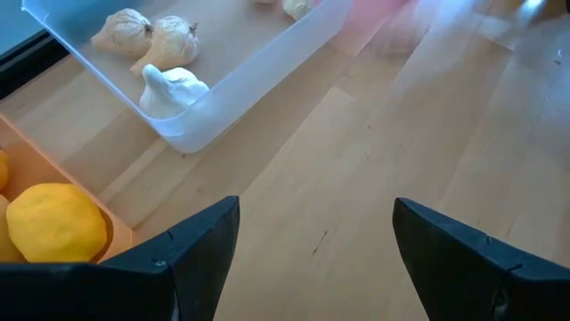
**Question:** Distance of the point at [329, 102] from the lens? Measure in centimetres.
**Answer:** 28.3 cm

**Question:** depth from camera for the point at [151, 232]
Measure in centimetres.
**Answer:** 22.3 cm

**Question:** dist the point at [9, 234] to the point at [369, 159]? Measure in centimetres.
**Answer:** 27.1 cm

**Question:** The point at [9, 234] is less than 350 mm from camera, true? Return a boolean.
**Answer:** True

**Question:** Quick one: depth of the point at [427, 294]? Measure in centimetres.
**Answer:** 8.5 cm

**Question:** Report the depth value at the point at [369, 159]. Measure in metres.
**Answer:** 0.259 m

